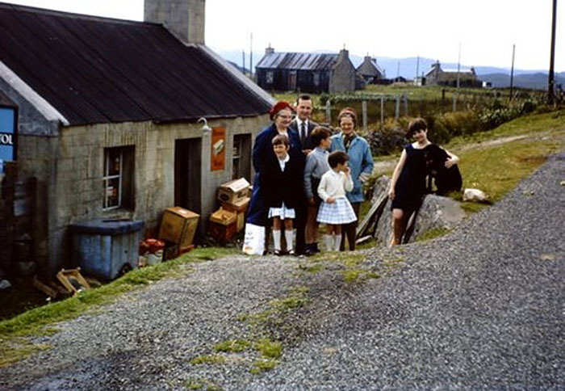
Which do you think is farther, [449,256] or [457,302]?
[449,256]

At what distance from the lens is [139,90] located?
61.9ft

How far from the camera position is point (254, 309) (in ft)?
26.8

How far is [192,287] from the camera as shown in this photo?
9.12 m

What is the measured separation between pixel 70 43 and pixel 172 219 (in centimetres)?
436

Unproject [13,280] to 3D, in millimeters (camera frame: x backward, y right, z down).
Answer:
(-14664, -4443, 1405)

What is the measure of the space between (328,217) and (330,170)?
1.97ft

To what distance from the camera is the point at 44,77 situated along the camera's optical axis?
643 inches

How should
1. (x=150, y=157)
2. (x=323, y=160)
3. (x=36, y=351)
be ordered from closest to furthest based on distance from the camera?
(x=36, y=351) < (x=323, y=160) < (x=150, y=157)

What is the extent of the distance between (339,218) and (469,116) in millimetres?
24626

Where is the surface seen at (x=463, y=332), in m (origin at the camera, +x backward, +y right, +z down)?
(-7.27, 1.48, 1.12)

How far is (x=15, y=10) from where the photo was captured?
722 inches

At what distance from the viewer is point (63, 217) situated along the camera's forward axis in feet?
50.0

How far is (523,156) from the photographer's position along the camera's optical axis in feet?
63.7

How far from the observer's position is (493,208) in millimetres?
12812

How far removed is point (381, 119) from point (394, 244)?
75.7ft

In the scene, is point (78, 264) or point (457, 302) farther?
point (78, 264)

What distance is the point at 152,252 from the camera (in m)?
17.0

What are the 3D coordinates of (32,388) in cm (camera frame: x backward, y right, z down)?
(-624, -175, 136)

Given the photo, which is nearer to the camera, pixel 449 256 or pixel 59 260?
pixel 449 256

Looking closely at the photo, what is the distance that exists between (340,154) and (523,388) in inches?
206

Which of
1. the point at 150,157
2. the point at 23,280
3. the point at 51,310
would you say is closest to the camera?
the point at 51,310

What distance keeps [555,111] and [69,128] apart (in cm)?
2441
